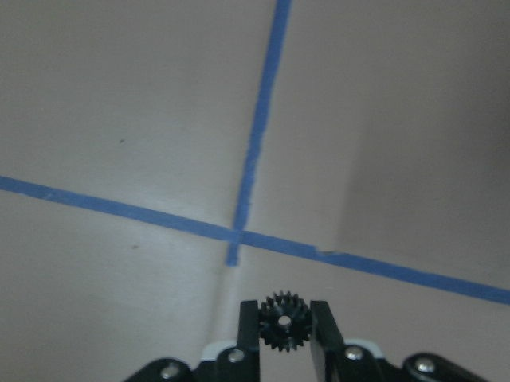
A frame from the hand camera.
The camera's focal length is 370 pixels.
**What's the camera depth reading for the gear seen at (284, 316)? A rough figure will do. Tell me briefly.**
Roughly 6 inches.

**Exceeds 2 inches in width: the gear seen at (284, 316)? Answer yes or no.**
No

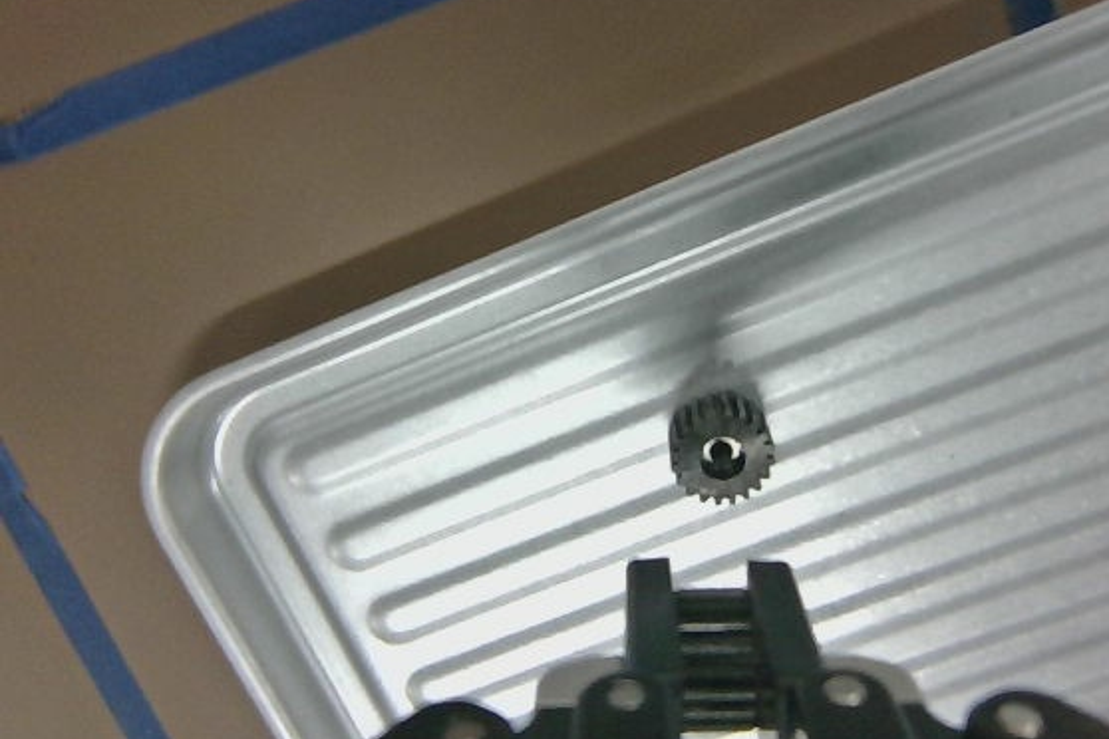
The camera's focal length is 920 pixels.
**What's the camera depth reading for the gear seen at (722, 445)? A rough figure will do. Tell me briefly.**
Roughly 7 inches.

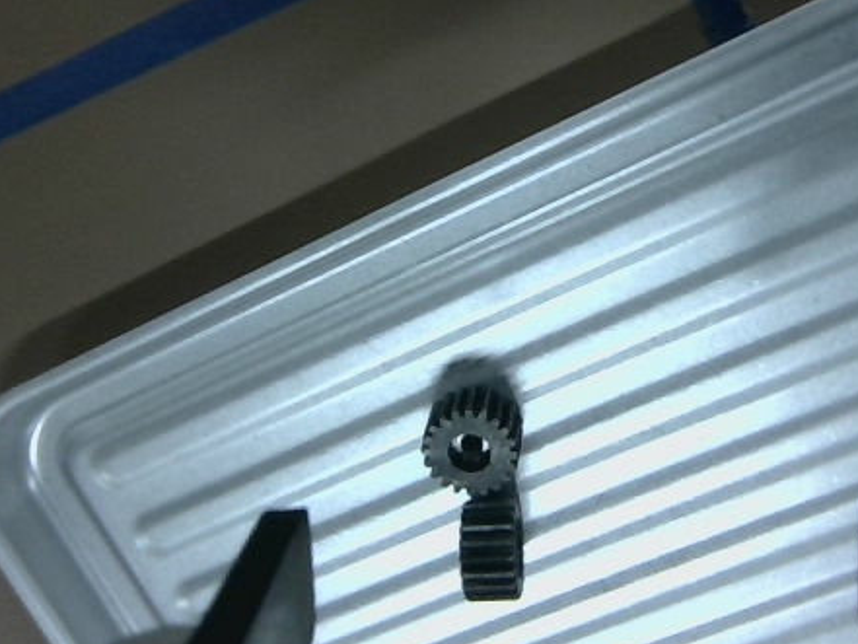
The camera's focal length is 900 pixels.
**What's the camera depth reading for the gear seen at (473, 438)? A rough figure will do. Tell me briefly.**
Roughly 8 inches.

